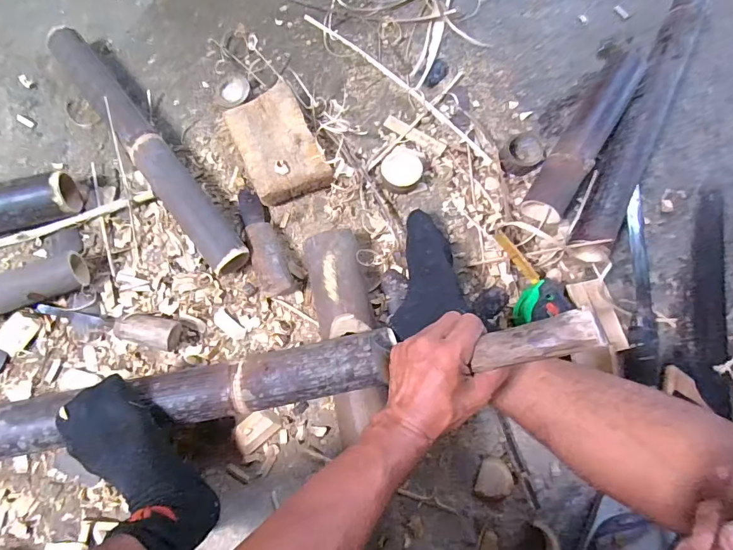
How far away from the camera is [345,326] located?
0.548m

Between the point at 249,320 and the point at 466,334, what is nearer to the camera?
the point at 466,334

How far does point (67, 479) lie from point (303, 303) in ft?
1.295

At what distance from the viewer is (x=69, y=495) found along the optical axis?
0.526 meters

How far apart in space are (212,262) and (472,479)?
0.460 metres

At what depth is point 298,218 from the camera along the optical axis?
0.632 meters

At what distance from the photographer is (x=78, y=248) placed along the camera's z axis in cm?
58.2

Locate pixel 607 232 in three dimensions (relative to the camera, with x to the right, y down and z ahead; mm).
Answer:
(340, -60, 621)

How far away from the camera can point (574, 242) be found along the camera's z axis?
623mm

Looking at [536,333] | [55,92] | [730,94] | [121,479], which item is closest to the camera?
[536,333]

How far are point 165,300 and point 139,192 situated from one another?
0.170 metres

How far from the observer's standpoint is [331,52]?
697 mm

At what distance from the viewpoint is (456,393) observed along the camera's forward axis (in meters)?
0.390

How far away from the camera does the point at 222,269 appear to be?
55.8 cm

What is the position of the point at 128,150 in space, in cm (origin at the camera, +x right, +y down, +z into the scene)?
(-34.8, -18.1, 58.1)

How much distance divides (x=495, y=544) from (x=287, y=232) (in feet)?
1.651

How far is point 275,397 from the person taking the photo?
19.39 inches

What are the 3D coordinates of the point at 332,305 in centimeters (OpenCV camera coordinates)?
(-4.6, 4.1, 55.2)

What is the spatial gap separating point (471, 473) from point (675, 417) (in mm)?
268

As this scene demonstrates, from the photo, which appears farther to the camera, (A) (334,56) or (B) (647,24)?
(B) (647,24)

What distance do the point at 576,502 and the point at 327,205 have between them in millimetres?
525

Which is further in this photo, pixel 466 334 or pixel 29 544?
pixel 29 544

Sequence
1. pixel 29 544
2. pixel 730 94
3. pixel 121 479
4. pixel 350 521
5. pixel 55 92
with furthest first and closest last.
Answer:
pixel 730 94 > pixel 55 92 > pixel 29 544 > pixel 121 479 > pixel 350 521
